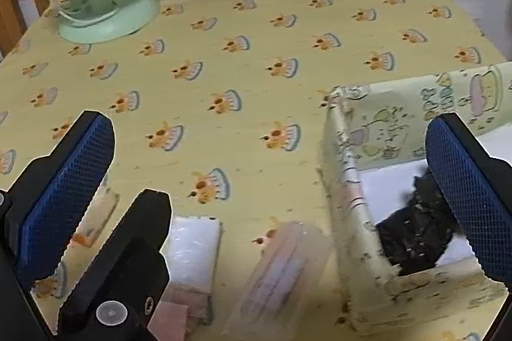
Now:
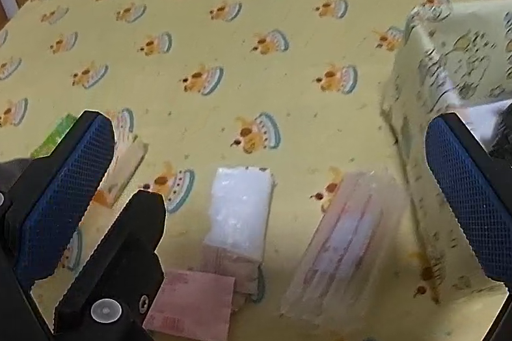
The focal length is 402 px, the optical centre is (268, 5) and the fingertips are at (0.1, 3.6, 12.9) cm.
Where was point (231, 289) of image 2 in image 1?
[185, 314]
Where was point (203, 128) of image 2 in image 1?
[165, 181]
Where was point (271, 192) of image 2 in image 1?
[219, 237]
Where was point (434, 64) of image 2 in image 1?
[343, 144]
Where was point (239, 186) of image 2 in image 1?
[192, 232]
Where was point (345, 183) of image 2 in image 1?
[281, 230]
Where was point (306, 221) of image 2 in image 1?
[247, 261]
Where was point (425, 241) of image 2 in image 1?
[343, 281]
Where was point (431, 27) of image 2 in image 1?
[349, 106]
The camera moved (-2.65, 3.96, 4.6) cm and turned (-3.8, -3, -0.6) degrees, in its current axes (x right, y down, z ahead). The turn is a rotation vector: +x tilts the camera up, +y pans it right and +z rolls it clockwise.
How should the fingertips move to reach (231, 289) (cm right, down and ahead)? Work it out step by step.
Match in image 1: (185, 314)
Lens distortion: too large to triangulate
Estimated depth ≈ 16.8 cm
Right of the camera ≈ -1.9 cm
Down from the camera ≈ 14.6 cm
Offset = (right, down, depth) - fingertips = (-1.9, 14.6, 16.8) - (0.1, 3.6, 12.9) = (-2.0, 11.0, 3.9) cm
Would closing now pinch that exact spot? no
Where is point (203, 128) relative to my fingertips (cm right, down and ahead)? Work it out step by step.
Match in image 1: (165, 181)
Lens distortion: too large to triangulate
Estimated depth ≈ 29.3 cm
Right of the camera ≈ -4.9 cm
Down from the camera ≈ 9.4 cm
Offset = (right, down, depth) - fingertips = (-4.9, 9.4, 29.3) - (0.1, 3.6, 12.9) = (-5.0, 5.8, 16.4) cm
Would closing now pinch that exact spot? no
